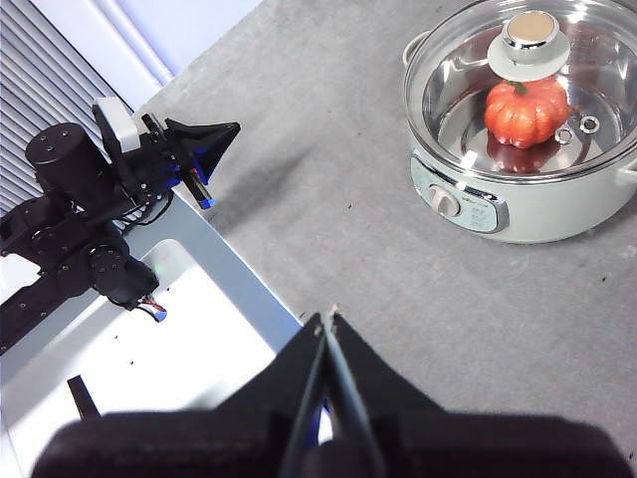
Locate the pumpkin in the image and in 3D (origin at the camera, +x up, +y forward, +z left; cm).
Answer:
(527, 111), at (12.9, 46.0, -20.4)

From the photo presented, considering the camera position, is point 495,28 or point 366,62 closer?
point 495,28

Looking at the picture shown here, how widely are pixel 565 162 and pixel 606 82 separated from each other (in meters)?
0.09

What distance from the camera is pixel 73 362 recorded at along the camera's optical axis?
60.9 centimetres

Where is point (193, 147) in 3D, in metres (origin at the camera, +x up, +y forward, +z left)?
(0.099, 0.498, 0.147)

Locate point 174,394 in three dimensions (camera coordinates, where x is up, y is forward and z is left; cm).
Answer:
(-19.0, 54.5, 18.4)

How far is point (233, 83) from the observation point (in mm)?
797

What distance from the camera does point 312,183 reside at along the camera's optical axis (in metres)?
0.64

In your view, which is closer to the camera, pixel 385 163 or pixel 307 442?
pixel 307 442

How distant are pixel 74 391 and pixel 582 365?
47.0 centimetres

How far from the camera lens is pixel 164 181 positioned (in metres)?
0.49

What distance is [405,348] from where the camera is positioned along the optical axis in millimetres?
492

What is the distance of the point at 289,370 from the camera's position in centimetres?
9.3

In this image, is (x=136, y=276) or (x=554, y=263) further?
(x=136, y=276)

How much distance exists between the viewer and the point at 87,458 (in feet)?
0.17

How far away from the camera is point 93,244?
0.49 metres

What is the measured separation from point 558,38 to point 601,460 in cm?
43.4

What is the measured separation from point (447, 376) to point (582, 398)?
123mm
